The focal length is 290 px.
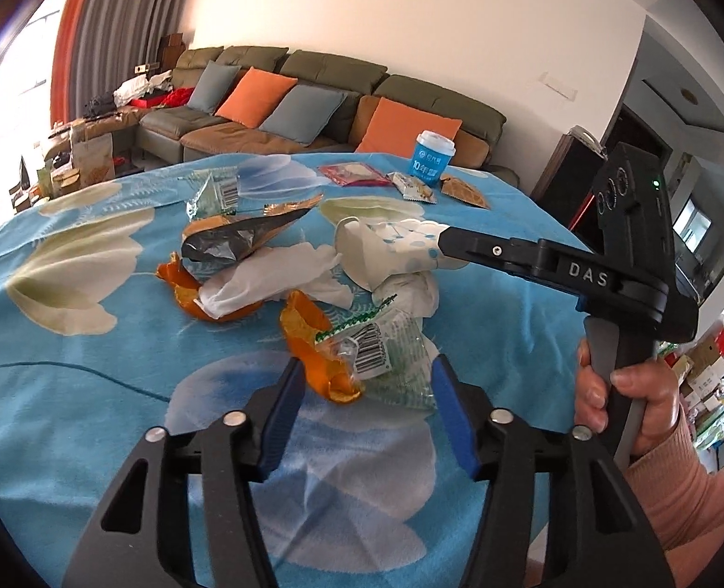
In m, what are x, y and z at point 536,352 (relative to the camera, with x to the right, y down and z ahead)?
(0.156, 0.053, 0.219)

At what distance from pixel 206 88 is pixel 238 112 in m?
0.486

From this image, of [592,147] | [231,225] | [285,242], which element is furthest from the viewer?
[592,147]

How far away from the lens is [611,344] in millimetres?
129

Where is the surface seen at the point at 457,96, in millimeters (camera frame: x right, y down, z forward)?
(510, -1065, 1208)

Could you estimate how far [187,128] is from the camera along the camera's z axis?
1265mm

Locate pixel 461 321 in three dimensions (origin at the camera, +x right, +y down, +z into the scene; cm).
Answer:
(8.0, 2.3, 22.0)

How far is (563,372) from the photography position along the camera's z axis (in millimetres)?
210

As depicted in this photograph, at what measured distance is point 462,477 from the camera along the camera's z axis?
131mm

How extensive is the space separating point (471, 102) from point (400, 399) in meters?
1.604

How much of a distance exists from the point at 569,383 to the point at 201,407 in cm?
28.4

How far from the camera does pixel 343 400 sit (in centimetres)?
13.9

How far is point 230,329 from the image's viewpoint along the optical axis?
0.159 m

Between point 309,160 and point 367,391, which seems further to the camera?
point 309,160

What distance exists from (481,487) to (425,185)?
36.4 cm

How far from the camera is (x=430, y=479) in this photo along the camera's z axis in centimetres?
12.7

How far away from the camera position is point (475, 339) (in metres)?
0.211

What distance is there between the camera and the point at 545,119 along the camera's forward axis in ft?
3.785

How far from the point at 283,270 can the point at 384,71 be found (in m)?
1.718

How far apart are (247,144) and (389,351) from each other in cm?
141.8

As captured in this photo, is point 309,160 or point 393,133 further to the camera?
point 393,133

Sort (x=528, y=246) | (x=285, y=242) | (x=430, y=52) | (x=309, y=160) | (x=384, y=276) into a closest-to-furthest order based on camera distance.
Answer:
1. (x=528, y=246)
2. (x=384, y=276)
3. (x=285, y=242)
4. (x=309, y=160)
5. (x=430, y=52)

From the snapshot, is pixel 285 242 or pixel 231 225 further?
pixel 285 242
